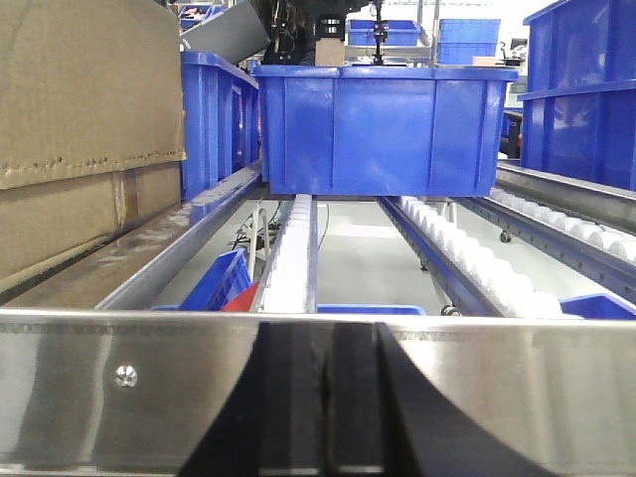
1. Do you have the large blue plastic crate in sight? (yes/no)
Yes.
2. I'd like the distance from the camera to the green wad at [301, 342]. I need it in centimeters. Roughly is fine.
No green wad visible.
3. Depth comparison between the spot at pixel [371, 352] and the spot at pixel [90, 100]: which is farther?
spot at pixel [90, 100]
